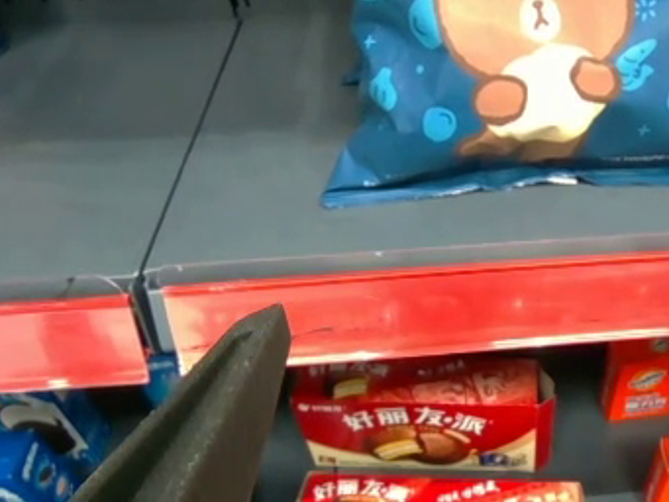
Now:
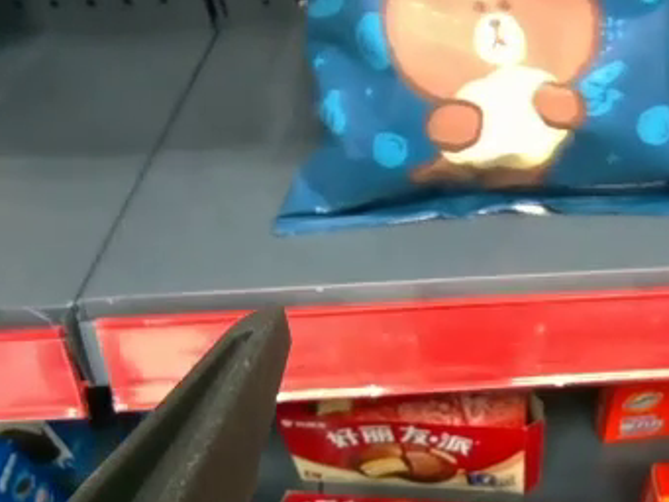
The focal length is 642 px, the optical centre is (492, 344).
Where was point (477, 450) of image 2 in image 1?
[490, 429]
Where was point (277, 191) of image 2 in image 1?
[322, 167]
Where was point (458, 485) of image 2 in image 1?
[470, 465]
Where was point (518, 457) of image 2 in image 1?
[530, 436]
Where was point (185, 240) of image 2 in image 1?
[238, 214]
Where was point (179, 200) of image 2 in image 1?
[227, 179]
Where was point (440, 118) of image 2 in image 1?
[487, 93]
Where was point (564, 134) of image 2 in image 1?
[600, 107]
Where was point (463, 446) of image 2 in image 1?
[477, 425]
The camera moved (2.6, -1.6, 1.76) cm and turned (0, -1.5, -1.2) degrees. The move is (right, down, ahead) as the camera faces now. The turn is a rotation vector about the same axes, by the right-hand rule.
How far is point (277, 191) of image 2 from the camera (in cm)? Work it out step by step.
In image 1: (322, 167)
Lens distortion: small
Without the rotation = (322, 167) rotated by (0, 1.5, 1.2) degrees = (344, 165)
Parallax in x = 344 − 277 = 67 px
Pixels from centre = 344 − 492 = -148 px
Depth = (focal length × move right − pixels from centre × move ahead) / parallax = (642 × 2.6 − (-148) × 1.76) / 67 = (1669.2 − (-260.48)) / 67 = 1929.68 / 67 = 28.8 cm
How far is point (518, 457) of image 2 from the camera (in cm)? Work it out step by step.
In image 1: (530, 436)
Lens distortion: small
Without the rotation = (530, 436) rotated by (0, 1.5, 1.2) degrees = (545, 437)
Parallax in x = 545 − 518 = 27 px
Pixels from centre = 545 − 492 = 53 px
Depth = (focal length × move right − pixels from centre × move ahead) / parallax = (642 × 2.6 − 53 × 1.76) / 27 = (1669.2 − 93.28) / 27 = 1575.92 / 27 = 58.4 cm
